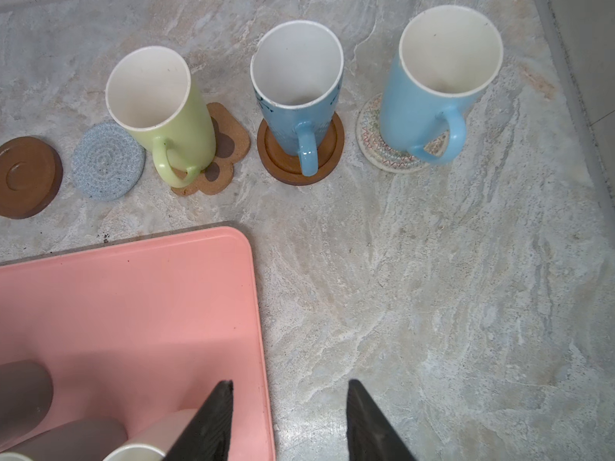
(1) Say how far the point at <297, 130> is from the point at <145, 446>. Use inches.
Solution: 10.7 inches
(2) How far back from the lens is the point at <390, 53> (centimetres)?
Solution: 37.4 centimetres
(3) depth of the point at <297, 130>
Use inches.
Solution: 9.5 inches
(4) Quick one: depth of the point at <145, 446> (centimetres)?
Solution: 17.7 centimetres
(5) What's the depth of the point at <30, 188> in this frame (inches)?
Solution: 12.6 inches
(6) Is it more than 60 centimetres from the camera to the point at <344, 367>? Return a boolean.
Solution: False
